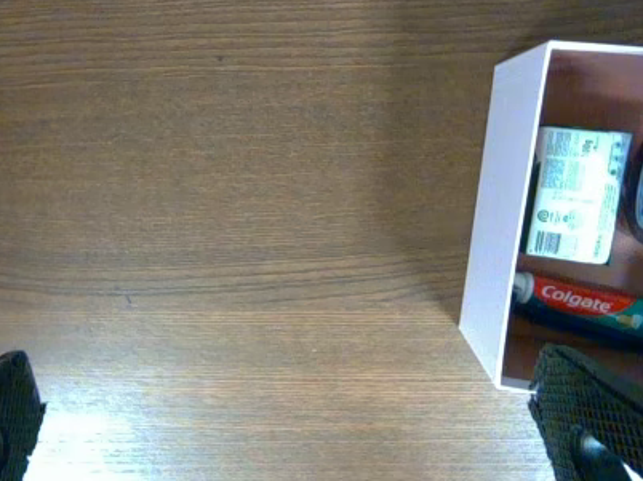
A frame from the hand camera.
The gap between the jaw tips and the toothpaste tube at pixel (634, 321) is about 35cm.
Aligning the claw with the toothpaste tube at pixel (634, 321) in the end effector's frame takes 23cm right and 16cm down.
